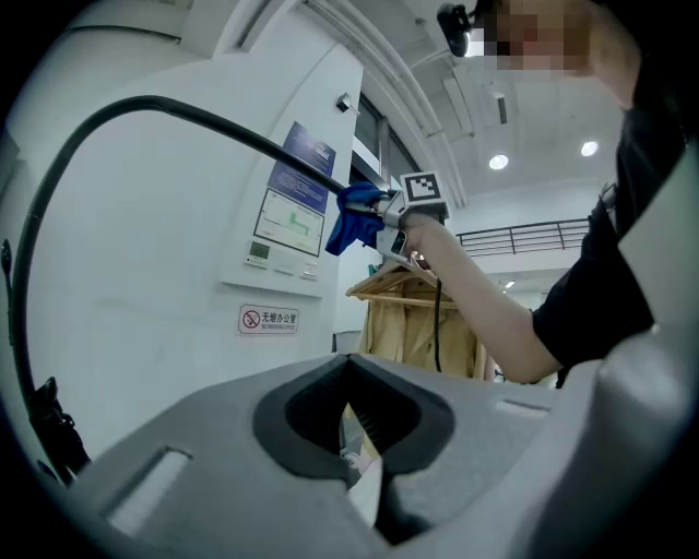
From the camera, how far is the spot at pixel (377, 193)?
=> Its depth is about 27.9 centimetres.
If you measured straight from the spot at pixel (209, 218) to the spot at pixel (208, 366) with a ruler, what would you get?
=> About 50.5 centimetres.
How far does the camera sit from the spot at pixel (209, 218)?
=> 44.1 centimetres from the camera.
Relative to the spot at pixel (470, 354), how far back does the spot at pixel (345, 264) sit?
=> The gap is 95.1 centimetres.
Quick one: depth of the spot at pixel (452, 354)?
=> About 44.5 centimetres from the camera.
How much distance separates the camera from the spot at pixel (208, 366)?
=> 42.2 centimetres from the camera.
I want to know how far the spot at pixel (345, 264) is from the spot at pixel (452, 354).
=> Somewhere around 104.0 centimetres.
